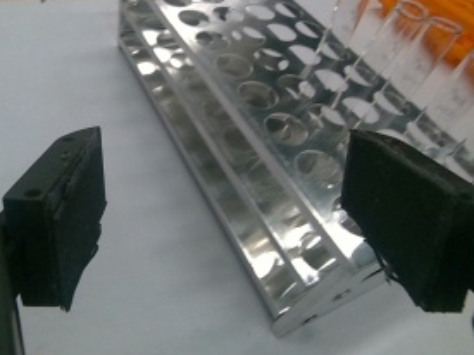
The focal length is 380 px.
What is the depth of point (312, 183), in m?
0.145
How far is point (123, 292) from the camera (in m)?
0.178
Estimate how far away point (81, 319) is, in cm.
16.7
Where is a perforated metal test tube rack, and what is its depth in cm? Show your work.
Pixel: (218, 35)
Endpoints: (185, 157), (344, 71)
Span in the image = sqrt((344 - 185)^2 + (157 - 71)^2) = 181 px
Real span: about 10.2 cm
Distance from the camera = focal length * real span / span in the image = 380 * 10.2 / 181 = 21.4 cm
